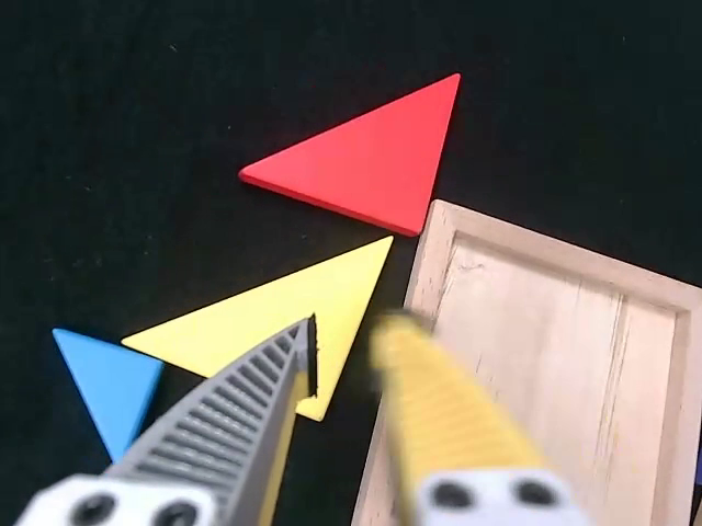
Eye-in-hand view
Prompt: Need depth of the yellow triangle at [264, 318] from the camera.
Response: Around 16.2 centimetres.

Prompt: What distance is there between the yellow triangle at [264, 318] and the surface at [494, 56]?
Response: Looks like 13.8 centimetres.

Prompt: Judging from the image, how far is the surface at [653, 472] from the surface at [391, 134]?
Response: My estimate is 15.6 centimetres.

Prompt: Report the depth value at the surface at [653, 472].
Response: Looks like 18.2 centimetres.

